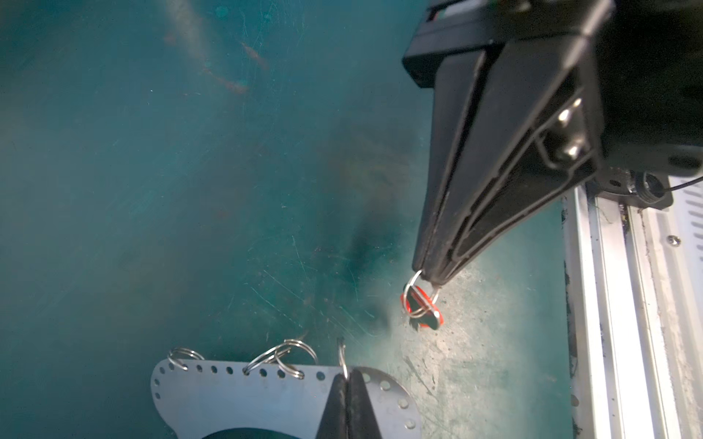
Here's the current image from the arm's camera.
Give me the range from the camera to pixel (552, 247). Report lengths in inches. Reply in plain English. The camera is separated from pixel (552, 247) by 8.3 inches.
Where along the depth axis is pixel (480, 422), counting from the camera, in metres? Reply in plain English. Pixel (480, 422) has a depth from the camera of 0.162 metres.
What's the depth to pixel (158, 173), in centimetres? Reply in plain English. The camera is separated from pixel (158, 173) by 21.0 centimetres.
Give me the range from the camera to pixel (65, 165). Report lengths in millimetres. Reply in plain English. Looking through the camera, pixel (65, 165) is about 207 millimetres away.
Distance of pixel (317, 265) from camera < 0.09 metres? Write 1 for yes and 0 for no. 0
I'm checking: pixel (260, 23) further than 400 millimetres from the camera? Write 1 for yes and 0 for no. 0
